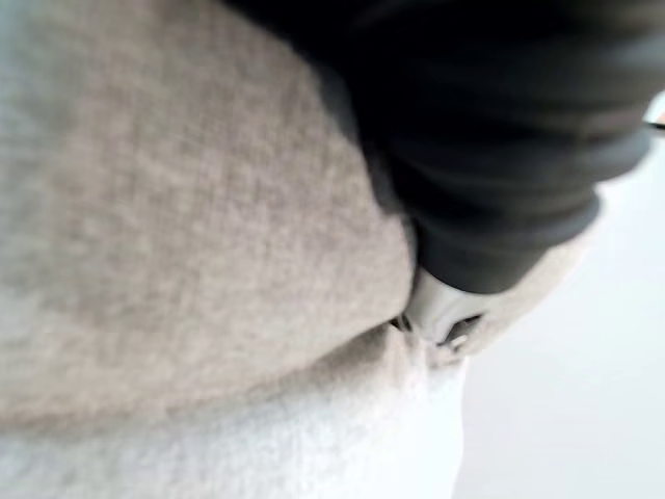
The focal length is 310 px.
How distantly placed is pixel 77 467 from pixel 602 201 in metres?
0.12

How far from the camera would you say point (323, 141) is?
62 mm

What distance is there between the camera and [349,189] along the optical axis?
6.7cm

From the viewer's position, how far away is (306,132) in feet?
0.20

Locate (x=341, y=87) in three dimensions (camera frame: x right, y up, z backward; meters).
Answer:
(0.000, 0.034, -0.062)

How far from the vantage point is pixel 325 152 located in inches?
2.48

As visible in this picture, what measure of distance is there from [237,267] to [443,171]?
0.04 m

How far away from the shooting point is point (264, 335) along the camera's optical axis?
7.3 centimetres

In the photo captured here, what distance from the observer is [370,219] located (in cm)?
7.2

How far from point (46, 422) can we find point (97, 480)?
0.02 metres

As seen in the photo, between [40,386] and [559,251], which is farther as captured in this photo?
[559,251]

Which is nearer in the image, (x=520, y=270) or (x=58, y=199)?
(x=58, y=199)

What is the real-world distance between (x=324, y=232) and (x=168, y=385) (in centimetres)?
4.8

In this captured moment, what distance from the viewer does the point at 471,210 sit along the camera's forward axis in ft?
0.21

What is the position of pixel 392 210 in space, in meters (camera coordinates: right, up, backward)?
(0.012, 0.011, -0.074)

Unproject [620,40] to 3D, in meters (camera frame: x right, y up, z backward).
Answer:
(0.039, 0.031, -0.044)

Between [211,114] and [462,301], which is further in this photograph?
[462,301]

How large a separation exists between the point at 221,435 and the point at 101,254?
0.171ft

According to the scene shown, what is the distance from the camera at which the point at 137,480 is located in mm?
66

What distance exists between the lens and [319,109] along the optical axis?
0.06 metres

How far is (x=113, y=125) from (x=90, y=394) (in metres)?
0.05
